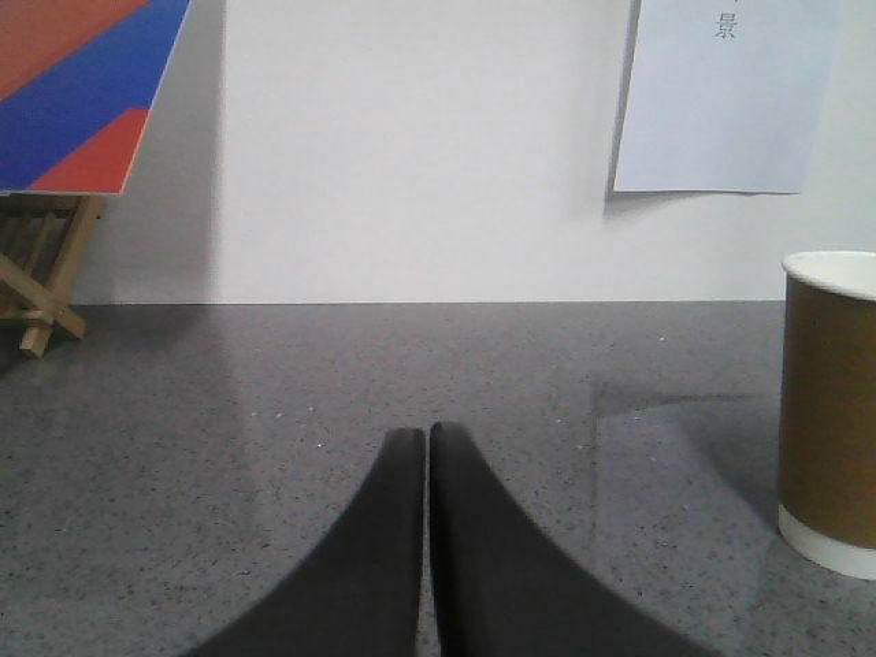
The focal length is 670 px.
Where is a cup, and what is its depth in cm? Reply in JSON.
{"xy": [830, 409], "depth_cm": 29.6}
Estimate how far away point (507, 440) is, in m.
0.414
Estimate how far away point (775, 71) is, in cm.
63.9
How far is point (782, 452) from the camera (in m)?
0.331
